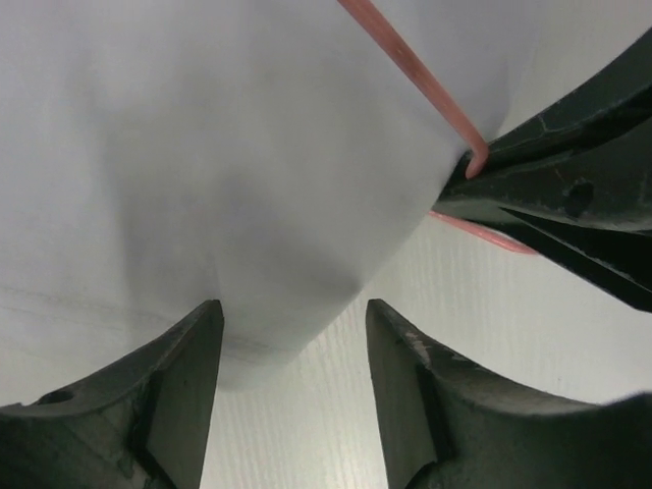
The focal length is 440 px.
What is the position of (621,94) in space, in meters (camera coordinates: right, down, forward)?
(0.060, -0.030, 0.092)

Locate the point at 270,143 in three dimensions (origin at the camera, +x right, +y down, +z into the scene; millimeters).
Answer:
(-20, -35, 152)

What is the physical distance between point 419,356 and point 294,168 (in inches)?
3.47

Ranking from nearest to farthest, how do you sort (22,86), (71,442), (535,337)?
(71,442) < (22,86) < (535,337)

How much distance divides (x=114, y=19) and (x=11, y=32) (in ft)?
0.096

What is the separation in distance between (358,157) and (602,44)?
4.70 inches

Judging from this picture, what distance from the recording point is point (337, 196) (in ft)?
0.542

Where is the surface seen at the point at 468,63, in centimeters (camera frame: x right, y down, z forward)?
(5.4, -6.9, 17.0)

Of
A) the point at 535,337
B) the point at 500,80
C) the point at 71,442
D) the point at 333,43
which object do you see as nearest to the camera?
the point at 71,442

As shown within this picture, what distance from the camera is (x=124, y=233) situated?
0.476ft

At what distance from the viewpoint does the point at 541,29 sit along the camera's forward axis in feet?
0.587

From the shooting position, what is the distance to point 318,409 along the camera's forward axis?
0.190m

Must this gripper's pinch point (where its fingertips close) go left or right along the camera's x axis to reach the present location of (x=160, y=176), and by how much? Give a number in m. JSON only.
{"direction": "left", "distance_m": 0.045}

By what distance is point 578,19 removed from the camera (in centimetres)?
18.5

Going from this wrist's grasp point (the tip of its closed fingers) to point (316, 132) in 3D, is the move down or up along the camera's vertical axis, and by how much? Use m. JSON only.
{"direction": "up", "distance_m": 0.059}

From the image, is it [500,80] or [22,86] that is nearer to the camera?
[22,86]

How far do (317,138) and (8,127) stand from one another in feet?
0.322

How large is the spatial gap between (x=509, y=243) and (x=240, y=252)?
0.400ft

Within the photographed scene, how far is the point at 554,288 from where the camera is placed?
0.715ft

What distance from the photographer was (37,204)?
0.444ft

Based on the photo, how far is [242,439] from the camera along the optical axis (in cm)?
18.2

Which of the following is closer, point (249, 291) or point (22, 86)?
point (22, 86)

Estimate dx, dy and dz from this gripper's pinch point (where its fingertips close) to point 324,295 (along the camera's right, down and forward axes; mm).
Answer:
(10, 1, 27)

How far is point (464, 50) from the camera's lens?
0.168 m

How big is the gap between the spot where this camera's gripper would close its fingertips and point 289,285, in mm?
21

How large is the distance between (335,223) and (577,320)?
14.4cm

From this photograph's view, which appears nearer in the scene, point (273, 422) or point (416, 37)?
point (416, 37)
